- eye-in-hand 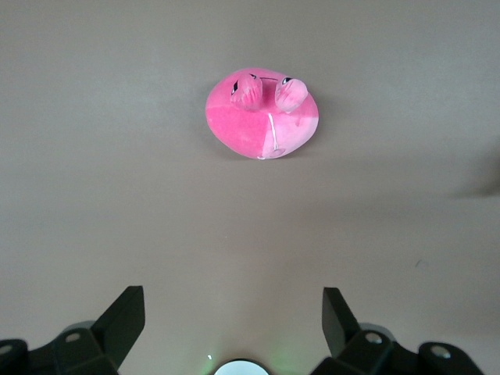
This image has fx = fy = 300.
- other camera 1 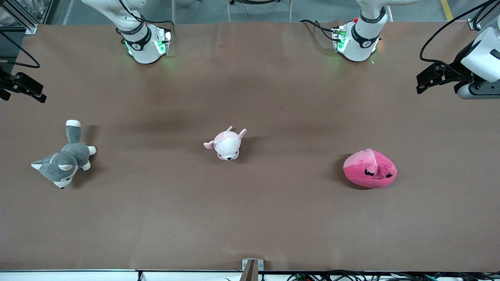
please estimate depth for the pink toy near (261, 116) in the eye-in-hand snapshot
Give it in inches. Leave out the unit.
17.9
